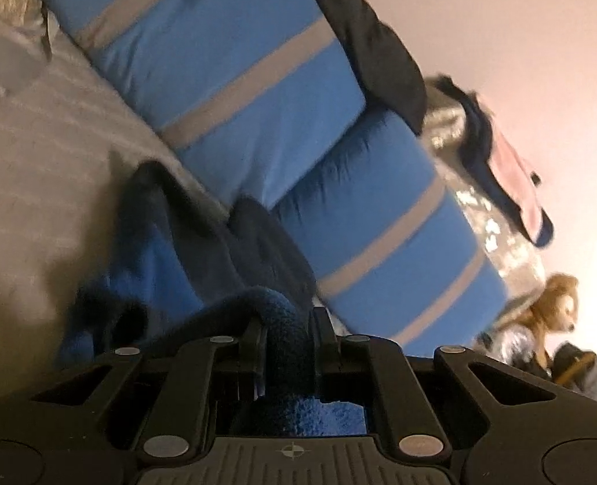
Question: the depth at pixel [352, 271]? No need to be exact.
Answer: Pixel [352, 271] sits about 72cm away.

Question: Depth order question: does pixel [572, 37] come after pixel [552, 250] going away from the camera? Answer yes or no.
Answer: no

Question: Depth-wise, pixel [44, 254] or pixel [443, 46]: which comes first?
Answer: Pixel [44, 254] sits closer.

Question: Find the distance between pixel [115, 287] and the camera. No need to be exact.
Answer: About 24cm.

